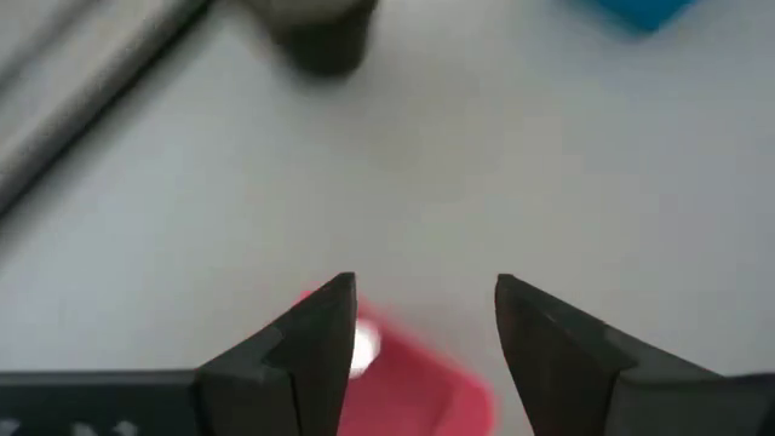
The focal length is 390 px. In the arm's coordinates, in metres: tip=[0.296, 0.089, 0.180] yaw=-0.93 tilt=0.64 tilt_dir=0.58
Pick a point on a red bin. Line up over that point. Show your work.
Red bin: at (417, 382)
Where the gripper would land: (396, 319)
Gap right in the picture ~ 0.014 m
Gap up in the picture ~ -0.042 m
Picture right, in the arm's axes = (cos(yaw), sin(yaw)) = (cos(-0.93), sin(-0.93)) = (0.598, -0.802)
Picture up, in the arm's axes = (-sin(yaw), cos(yaw)) = (0.802, 0.598)
Move = gap right * picture right + gap up * picture up = 0.014 * (0.598, -0.802) + (-0.042) * (0.802, 0.598) = (-0.025, -0.036) m
Target = tip + move = (0.296, 0.089) + (-0.025, -0.036) = (0.271, 0.053) m
Length of the move = sqrt((-0.025)**2 + (-0.036)**2) = 0.044 m
Lined up already (within 0.02 m)? 0.044 >= 0.02, so no
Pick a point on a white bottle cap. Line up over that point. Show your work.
White bottle cap: at (365, 346)
Where the gripper would land: (396, 319)
Gap right in the picture ~ -0.020 m
Gap up in the picture ~ -0.018 m
Picture right, in the arm's axes = (cos(yaw), sin(yaw)) = (cos(-0.93), sin(-0.93)) = (0.598, -0.802)
Picture up, in the arm's axes = (-sin(yaw), cos(yaw)) = (0.802, 0.598)
Move = gap right * picture right + gap up * picture up = -0.020 * (0.598, -0.802) + (-0.018) * (0.802, 0.598) = (-0.026, 0.005) m
Target = tip + move = (0.296, 0.089) + (-0.026, 0.005) = (0.270, 0.094) m
Length of the move = sqrt((-0.026)**2 + 0.005**2) = 0.026 m
Lined up already (within 0.02 m)? 0.026 >= 0.02, so no
